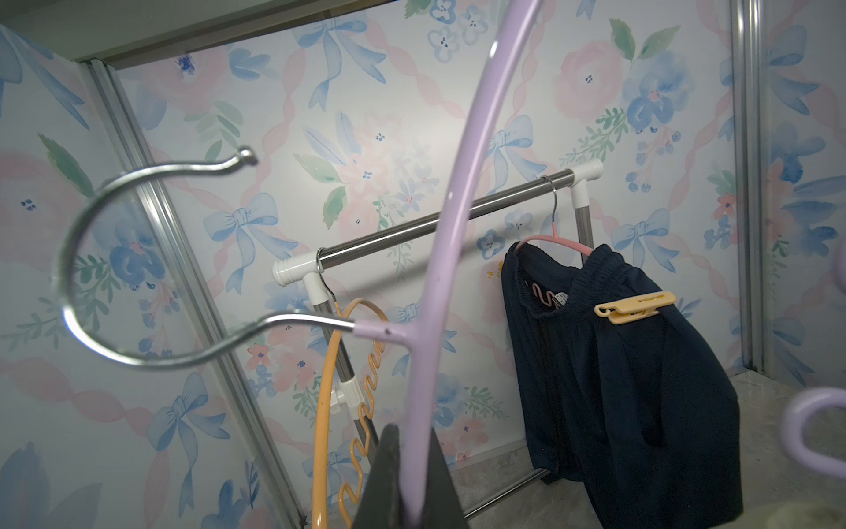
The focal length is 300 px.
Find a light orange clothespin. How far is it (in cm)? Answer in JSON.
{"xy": [630, 309], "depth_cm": 28.5}
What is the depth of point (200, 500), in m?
0.49
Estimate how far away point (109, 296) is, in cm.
42.7
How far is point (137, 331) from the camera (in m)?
0.46
